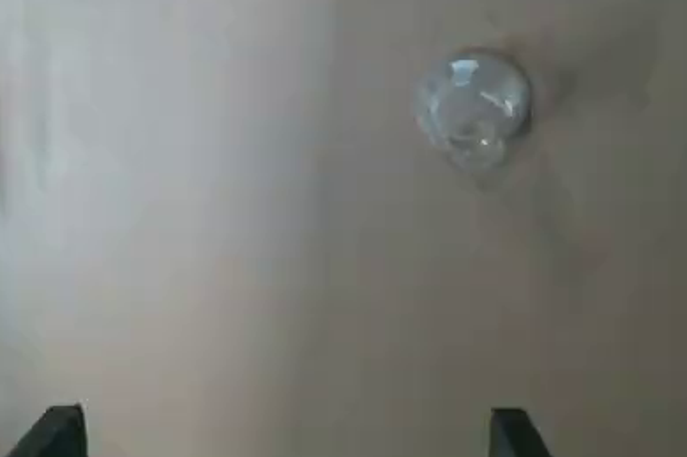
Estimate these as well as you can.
Question: What width must the gripper clear to close on the flask at column 475, row 104?
A. 14.6 cm
B. 9.4 cm
Answer: B

Question: Estimate the camera's range to the flask at column 475, row 104.
A. 56.7 cm
B. 26.6 cm
C. 12.5 cm
Answer: A

